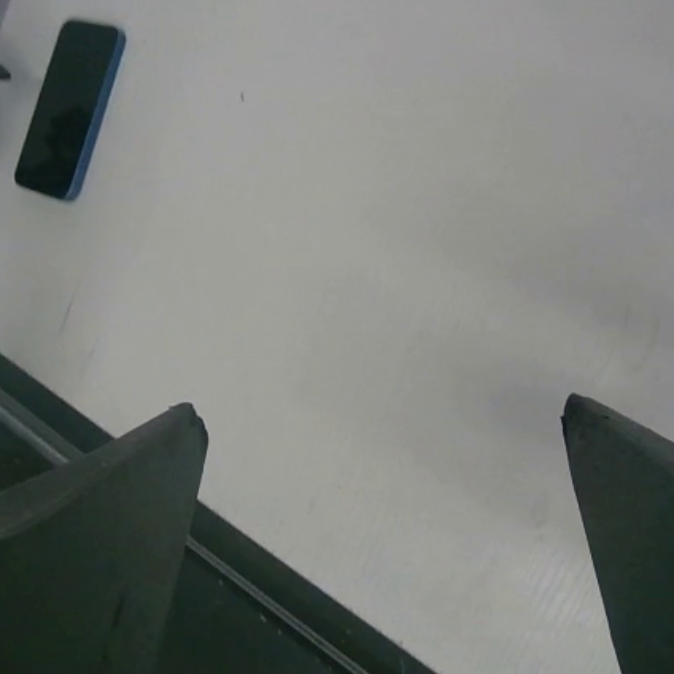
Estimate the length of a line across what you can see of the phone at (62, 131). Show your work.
Actual size ≈ 14.3 cm
Edge pixels: (44, 192), (96, 24)
Size in pixels = √((96 − 44)² + (192 − 24)²) = 176 px
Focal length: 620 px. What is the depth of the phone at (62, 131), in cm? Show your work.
Distance = focal length × actual size / size in pixels = 620 × 14.3 / 176 = 50.4 cm
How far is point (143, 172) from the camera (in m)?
0.477
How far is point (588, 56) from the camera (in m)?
0.350
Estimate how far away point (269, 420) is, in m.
0.417
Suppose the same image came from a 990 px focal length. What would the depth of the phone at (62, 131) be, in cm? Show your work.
Distance = focal length × actual size / size in pixels = 990 × 14.3 / 176 = 80.4 cm
